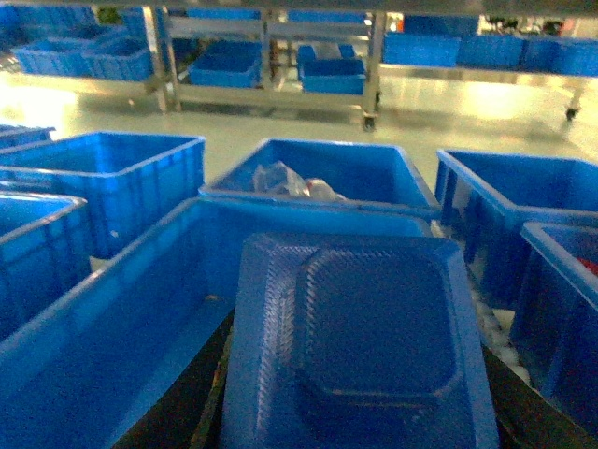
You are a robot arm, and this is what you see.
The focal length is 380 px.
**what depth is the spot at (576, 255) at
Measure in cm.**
About 48.7 centimeters.

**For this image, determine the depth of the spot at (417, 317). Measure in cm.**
About 6.5 centimeters.

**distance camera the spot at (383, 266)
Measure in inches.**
About 2.6 inches.

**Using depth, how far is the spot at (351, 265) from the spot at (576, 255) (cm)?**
About 54.1 centimeters.

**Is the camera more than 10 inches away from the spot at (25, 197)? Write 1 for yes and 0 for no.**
1

